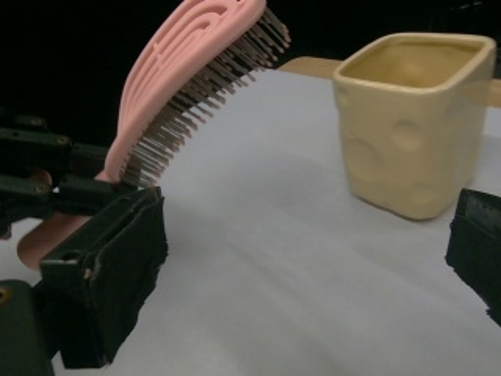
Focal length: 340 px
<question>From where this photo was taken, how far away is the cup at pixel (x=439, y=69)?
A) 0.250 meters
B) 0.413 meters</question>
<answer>A</answer>
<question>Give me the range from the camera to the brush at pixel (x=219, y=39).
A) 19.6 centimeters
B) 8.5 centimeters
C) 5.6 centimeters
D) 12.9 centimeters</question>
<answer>D</answer>
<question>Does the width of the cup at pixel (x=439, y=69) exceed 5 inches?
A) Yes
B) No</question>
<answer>B</answer>
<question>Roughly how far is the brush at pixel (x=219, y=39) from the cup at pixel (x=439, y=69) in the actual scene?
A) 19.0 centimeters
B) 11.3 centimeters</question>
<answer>A</answer>
